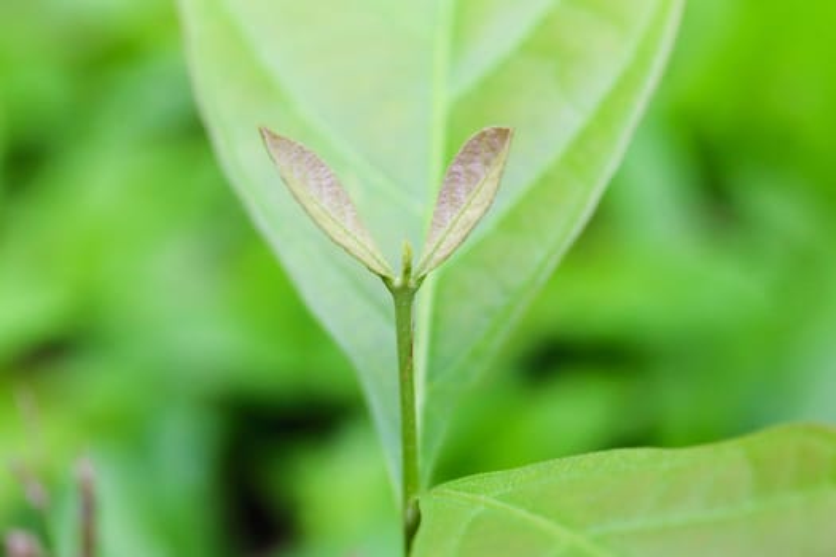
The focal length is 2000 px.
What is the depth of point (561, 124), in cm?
26.4
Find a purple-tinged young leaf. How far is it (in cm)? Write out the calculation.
Position in the image: (324, 199)
Edges: (265, 128), (387, 276)
Size in pixels = sqrt((387 - 265)^2 + (276 - 128)^2) = 192 px
Actual size: about 2.0 cm
Depth = focal length * actual size / size in pixels = 2000 * 2.0 / 192 = 20.8 cm
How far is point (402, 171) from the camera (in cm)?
27.3
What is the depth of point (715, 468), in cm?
19.1
